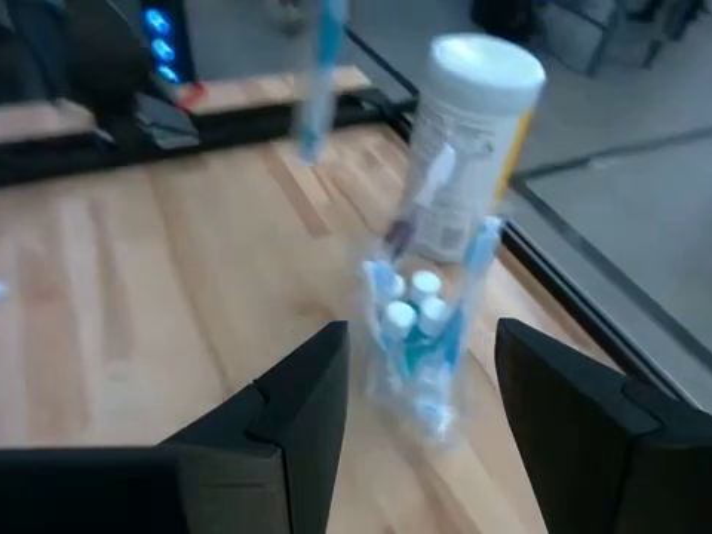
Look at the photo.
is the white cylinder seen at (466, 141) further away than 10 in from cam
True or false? true
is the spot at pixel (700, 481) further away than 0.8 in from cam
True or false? true
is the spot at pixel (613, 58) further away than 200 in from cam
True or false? false
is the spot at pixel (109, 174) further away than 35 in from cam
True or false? false
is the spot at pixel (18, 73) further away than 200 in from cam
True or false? false
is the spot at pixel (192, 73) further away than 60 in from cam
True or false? true
